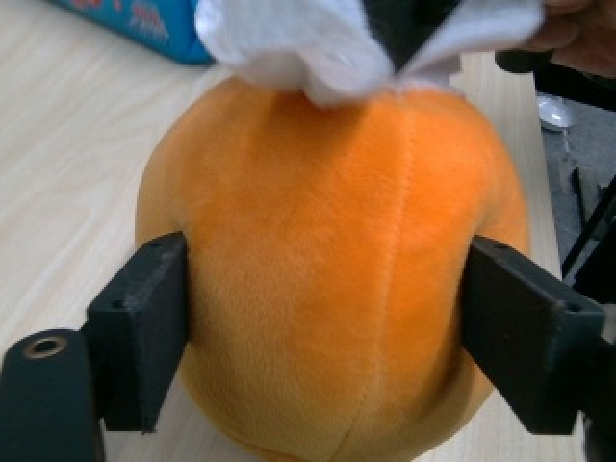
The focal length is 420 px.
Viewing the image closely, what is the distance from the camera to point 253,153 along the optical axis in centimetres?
9.7

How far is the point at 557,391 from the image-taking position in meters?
0.071

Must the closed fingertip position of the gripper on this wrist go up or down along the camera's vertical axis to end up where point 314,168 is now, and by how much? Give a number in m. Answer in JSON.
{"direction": "up", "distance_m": 0.022}

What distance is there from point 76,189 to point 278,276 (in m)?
0.161

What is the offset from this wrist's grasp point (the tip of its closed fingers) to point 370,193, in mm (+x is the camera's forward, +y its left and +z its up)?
(-22, -10, 16)

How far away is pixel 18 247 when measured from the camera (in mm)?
177

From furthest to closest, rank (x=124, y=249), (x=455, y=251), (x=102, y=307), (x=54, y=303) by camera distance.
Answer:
(x=124, y=249) > (x=54, y=303) > (x=455, y=251) > (x=102, y=307)

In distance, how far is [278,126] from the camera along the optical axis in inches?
3.82

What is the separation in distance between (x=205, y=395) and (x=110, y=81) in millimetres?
232

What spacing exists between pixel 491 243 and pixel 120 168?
187mm

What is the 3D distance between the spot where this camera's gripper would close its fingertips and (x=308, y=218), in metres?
0.025

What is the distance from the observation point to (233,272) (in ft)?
0.260

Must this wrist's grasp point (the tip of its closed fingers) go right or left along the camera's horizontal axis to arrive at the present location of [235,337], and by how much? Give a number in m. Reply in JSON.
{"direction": "left", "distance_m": 0.017}

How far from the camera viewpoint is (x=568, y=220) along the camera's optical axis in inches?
48.74

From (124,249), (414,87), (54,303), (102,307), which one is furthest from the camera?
(124,249)

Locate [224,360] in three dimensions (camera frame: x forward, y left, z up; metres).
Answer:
(0.083, 0.017, -0.026)

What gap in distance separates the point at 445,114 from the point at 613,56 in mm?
134

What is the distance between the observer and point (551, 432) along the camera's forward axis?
0.074m

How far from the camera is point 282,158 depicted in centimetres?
9.5

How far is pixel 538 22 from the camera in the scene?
115mm

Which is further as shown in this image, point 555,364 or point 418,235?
point 418,235

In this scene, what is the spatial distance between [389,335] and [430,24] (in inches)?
2.73

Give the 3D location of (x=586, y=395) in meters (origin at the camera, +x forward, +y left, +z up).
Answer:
(0.070, -0.045, -0.027)

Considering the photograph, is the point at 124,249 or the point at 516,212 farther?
the point at 124,249

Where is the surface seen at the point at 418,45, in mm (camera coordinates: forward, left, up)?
(97, -25, 42)

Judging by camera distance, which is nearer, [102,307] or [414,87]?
[102,307]
